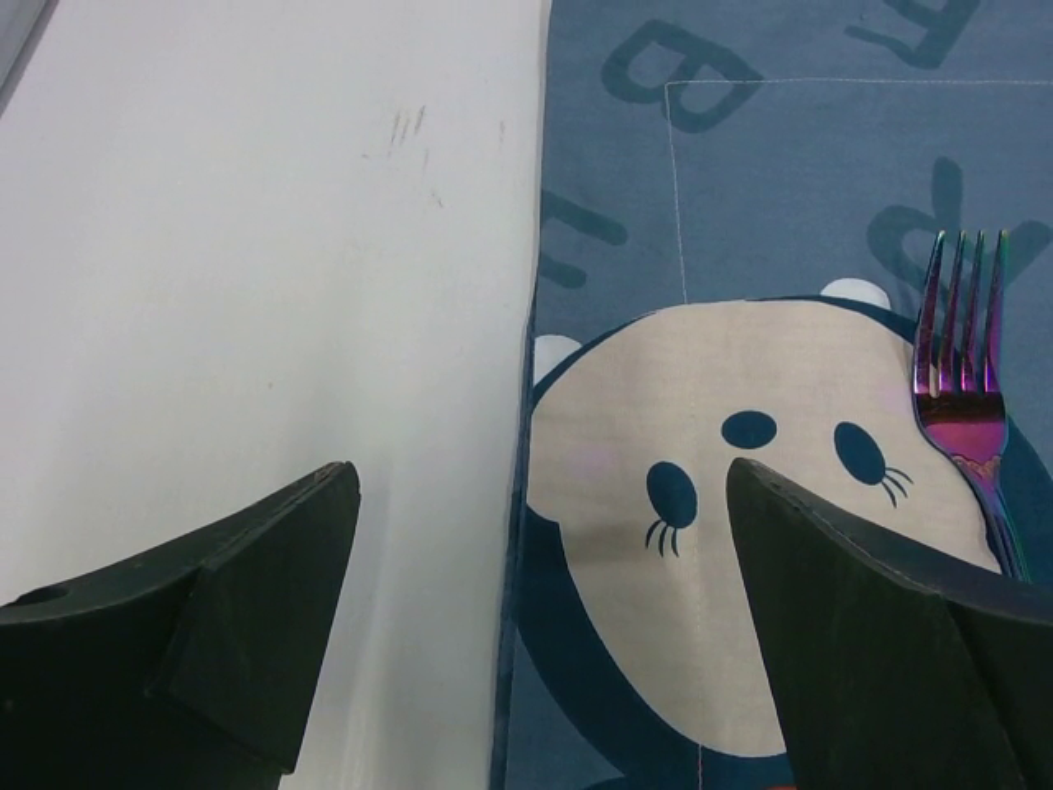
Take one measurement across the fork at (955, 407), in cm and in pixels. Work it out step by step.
True span ≈ 2.7 cm
Endpoints: (915, 410), (1004, 405)
Apparent span = sqrt((1004 - 915)^2 + (410 - 405)^2) = 89 px
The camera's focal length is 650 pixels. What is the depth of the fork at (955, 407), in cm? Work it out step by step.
Distance = focal length * true span / apparent span = 650 * 2.7 / 89 = 19.7 cm
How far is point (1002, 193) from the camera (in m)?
0.222
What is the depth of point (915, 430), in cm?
18.8
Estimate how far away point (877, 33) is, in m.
0.255
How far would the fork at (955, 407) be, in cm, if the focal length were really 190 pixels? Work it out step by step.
Distance = focal length * true span / apparent span = 190 * 2.7 / 89 = 5.8 cm
